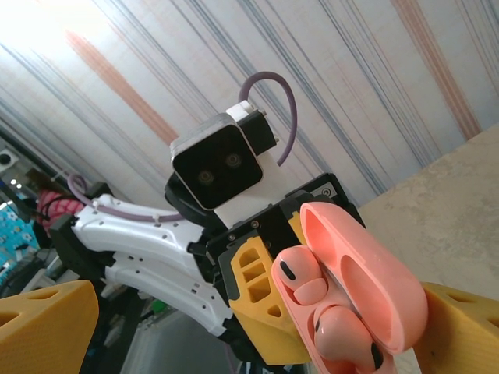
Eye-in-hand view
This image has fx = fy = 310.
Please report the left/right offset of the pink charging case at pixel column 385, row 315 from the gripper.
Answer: 36 millimetres to the right
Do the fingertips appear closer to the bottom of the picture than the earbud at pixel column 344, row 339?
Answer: no
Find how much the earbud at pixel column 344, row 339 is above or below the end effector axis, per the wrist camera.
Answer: 3 millimetres down
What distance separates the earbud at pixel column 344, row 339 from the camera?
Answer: about 84 millimetres
